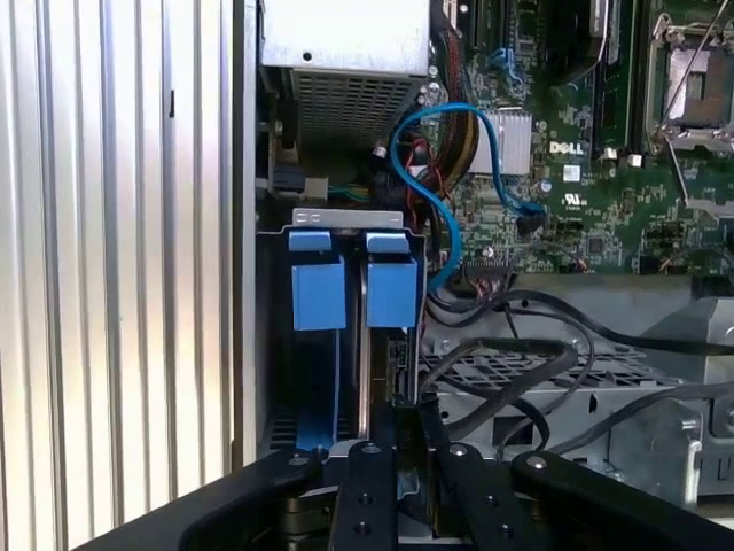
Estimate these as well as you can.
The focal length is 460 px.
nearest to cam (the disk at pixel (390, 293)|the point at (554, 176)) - the disk at pixel (390, 293)
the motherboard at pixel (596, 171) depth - 34 centimeters
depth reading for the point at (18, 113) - 30 centimeters
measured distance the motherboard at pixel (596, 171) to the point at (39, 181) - 39 centimeters
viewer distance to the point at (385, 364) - 19 centimeters
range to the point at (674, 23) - 34 centimeters
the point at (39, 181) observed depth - 30 centimeters
